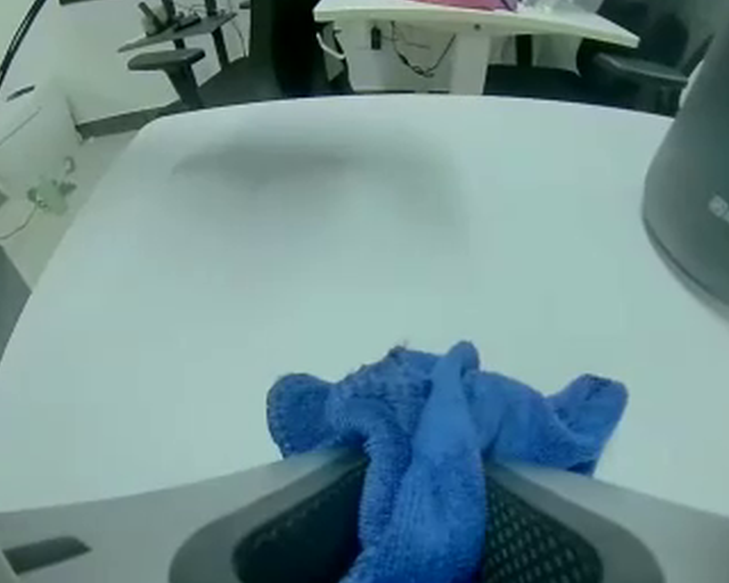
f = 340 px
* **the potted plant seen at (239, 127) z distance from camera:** not in the image
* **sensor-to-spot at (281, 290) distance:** 6.1 inches
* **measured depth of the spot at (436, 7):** 18.4 inches
